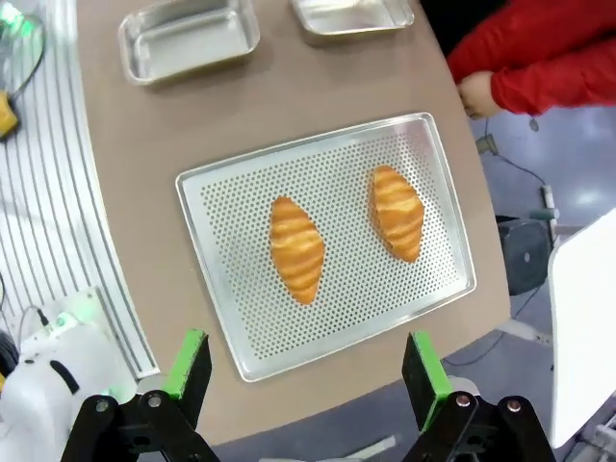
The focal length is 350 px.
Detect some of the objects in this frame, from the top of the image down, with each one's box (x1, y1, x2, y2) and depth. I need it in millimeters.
1. silver metal pan: [118, 0, 260, 86]; 436 mm
2. silver metal pan: [291, 0, 414, 46]; 489 mm
3. perforated metal tray: [176, 113, 475, 381]; 511 mm
4. golden brown croissant: [372, 166, 424, 263]; 470 mm
5. golden brown croissant: [270, 196, 324, 304]; 441 mm

